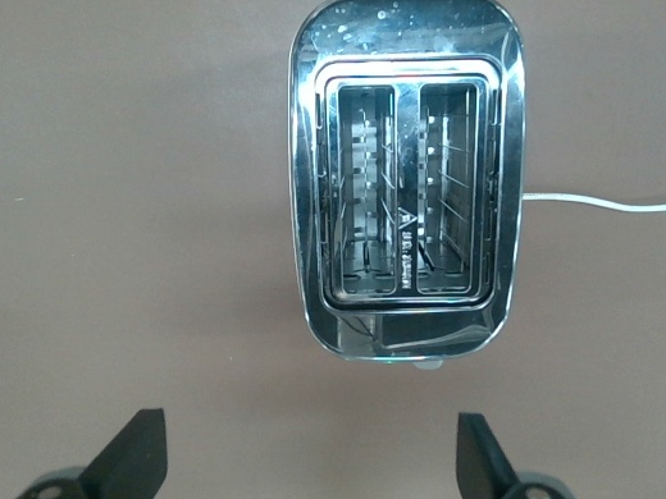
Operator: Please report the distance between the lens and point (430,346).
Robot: about 0.353 metres
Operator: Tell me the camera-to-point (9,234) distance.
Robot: about 0.533 metres
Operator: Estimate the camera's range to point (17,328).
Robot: about 0.560 metres
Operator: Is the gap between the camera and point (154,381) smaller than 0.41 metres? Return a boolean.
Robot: false
